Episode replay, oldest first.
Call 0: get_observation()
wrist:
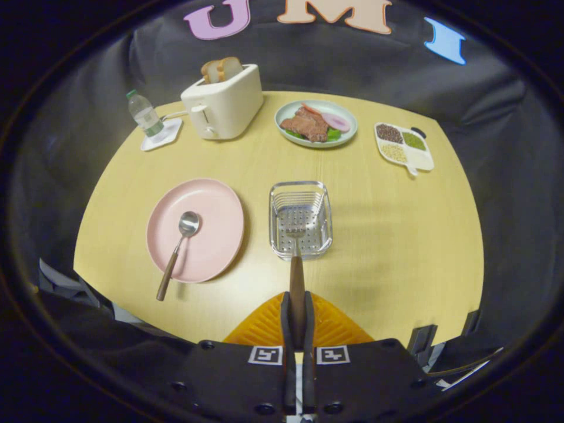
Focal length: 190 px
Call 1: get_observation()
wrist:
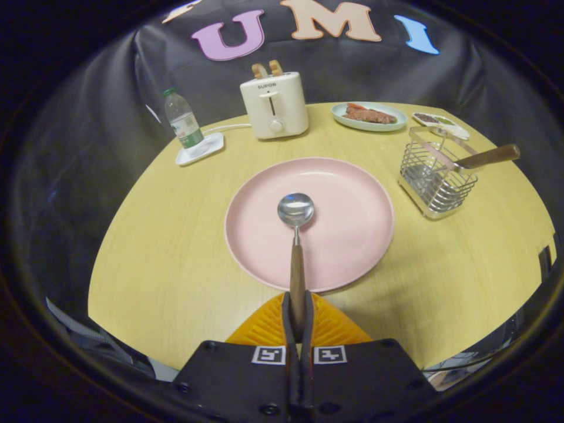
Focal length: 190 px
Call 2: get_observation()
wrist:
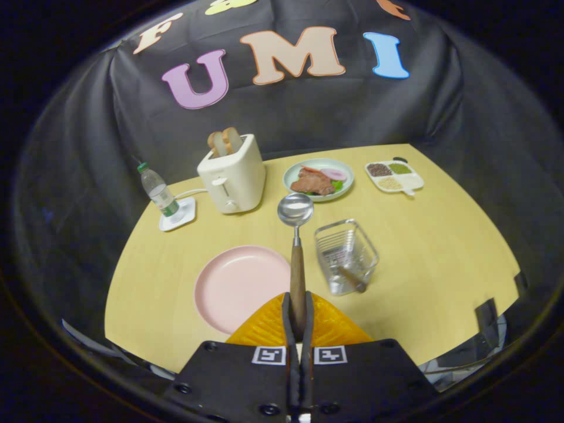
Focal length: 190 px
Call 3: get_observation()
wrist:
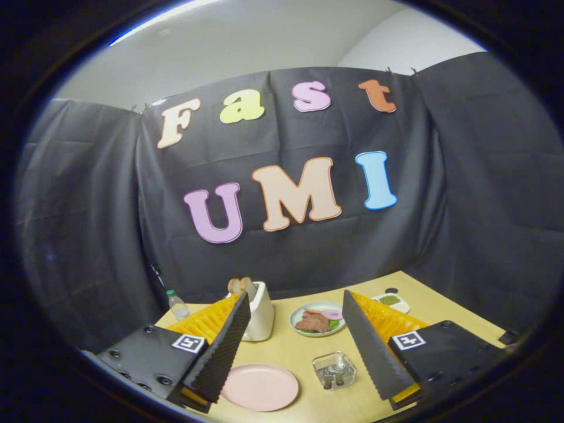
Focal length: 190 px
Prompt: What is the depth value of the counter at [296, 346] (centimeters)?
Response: approx. 43.6 centimetres

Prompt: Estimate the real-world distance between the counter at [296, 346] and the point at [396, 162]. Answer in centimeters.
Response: approx. 96.4 centimetres

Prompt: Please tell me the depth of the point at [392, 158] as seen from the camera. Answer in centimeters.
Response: approx. 78.0 centimetres

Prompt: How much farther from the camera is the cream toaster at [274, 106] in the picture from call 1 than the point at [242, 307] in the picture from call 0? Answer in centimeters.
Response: 6.1 centimetres

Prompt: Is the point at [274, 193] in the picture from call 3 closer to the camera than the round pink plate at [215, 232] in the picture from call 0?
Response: no

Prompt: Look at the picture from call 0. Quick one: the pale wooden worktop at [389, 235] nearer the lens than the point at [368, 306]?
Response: no

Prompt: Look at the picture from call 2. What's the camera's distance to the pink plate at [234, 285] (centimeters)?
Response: approx. 35.1 centimetres

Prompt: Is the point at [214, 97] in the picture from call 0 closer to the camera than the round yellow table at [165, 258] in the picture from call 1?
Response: no

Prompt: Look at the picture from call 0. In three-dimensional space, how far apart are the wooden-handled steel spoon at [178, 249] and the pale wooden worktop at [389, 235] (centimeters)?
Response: approx. 39.0 centimetres

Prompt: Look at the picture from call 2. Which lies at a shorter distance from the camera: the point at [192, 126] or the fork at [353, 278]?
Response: the fork at [353, 278]

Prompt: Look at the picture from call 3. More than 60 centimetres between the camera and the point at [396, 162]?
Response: yes

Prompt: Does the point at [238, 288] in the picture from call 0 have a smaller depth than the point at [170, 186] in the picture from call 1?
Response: yes

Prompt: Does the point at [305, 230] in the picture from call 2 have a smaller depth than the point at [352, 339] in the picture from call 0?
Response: no

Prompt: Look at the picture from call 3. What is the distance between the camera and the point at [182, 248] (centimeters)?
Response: approx. 86.5 centimetres

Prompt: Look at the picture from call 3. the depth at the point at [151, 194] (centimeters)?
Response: approx. 86.9 centimetres

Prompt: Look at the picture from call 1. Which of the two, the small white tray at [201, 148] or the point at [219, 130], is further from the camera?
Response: the point at [219, 130]

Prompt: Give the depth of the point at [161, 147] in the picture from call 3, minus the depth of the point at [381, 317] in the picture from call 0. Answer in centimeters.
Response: 62.6 centimetres

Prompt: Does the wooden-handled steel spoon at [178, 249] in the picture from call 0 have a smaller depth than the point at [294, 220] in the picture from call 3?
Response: yes

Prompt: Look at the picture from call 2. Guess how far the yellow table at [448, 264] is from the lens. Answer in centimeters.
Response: approx. 27.0 centimetres

